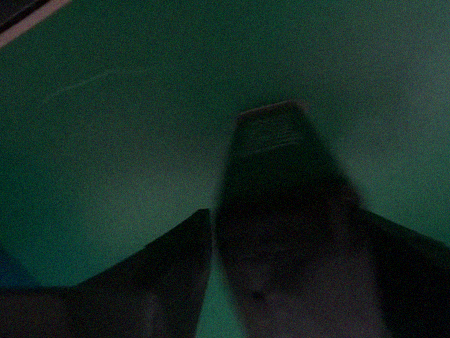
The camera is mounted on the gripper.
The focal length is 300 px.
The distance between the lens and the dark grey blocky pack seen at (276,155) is 3 in.
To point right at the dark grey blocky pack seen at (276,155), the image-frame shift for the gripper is up.
